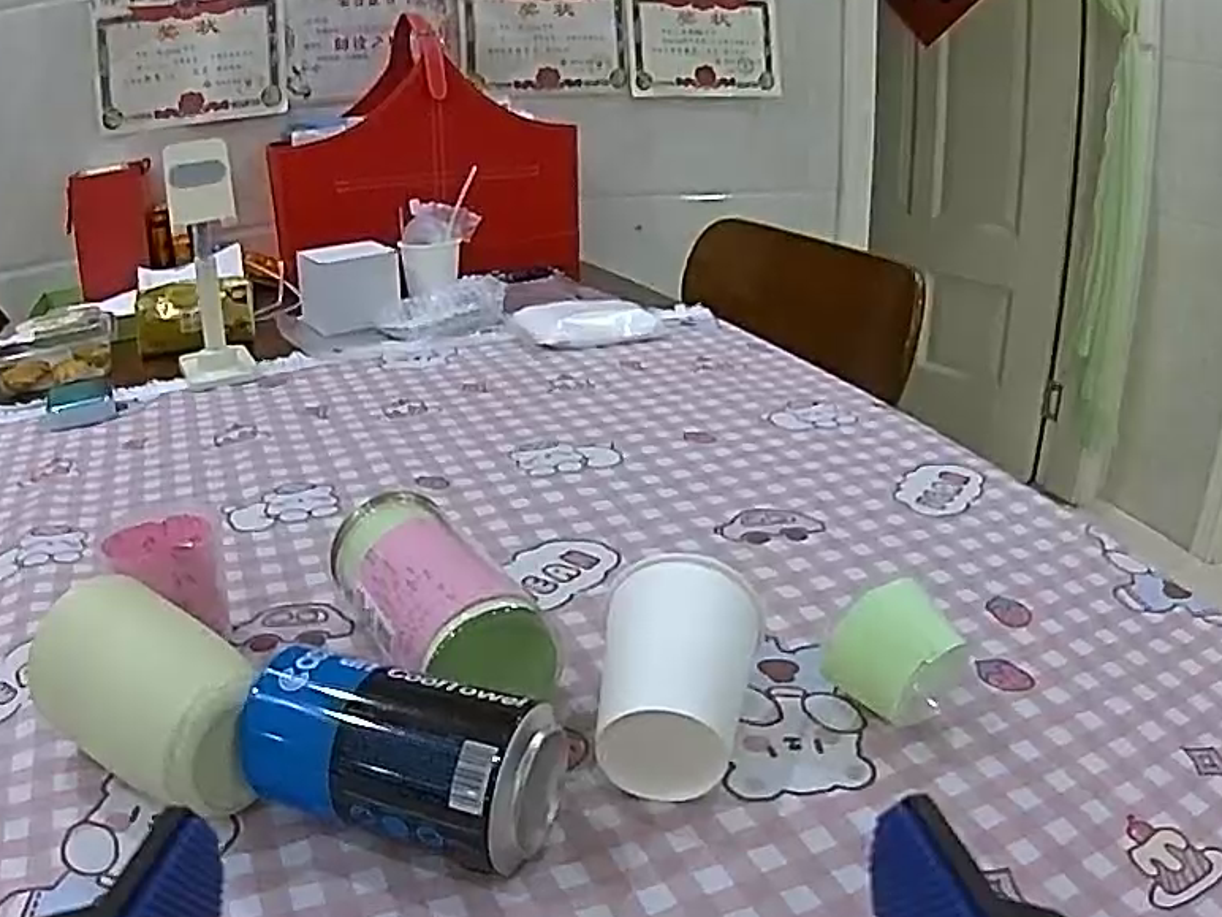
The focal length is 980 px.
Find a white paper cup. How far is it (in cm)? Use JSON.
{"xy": [675, 678], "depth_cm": 37.8}
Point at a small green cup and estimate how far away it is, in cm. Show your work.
Location: (893, 648)
Endpoints: (859, 705), (931, 601)
Size in the image = sqrt((931 - 859)^2 + (705 - 601)^2) = 126 px
True size ≈ 5.7 cm
Distance = focal length * true size / size in the image = 980 * 5.7 / 126 = 44.3 cm
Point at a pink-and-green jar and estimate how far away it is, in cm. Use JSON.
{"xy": [439, 588], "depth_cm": 42.0}
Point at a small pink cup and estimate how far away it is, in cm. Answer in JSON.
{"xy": [165, 566], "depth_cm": 44.8}
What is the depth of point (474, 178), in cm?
123.7
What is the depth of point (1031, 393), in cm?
233.9
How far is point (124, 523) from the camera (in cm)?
63.5
